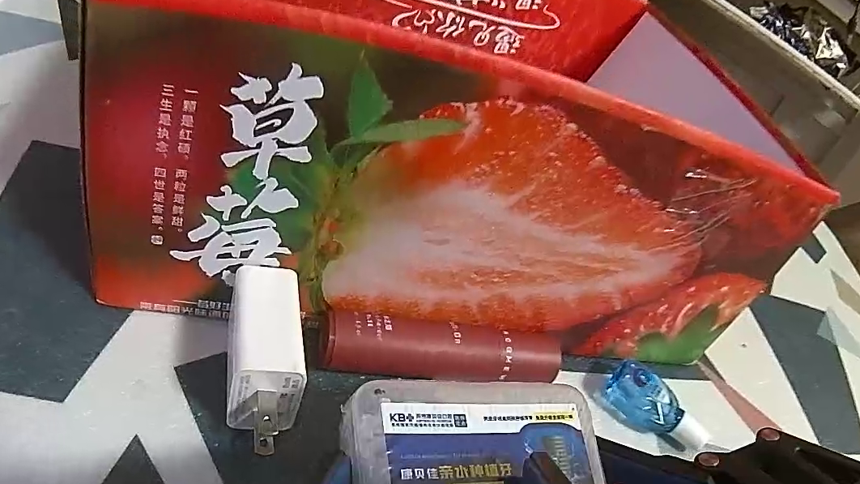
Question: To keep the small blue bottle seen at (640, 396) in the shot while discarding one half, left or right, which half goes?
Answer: Left.

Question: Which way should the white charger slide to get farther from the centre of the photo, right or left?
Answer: Left.

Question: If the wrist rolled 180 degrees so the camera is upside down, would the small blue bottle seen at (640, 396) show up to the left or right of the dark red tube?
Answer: Left.

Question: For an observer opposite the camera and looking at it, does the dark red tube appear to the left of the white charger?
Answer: Yes.

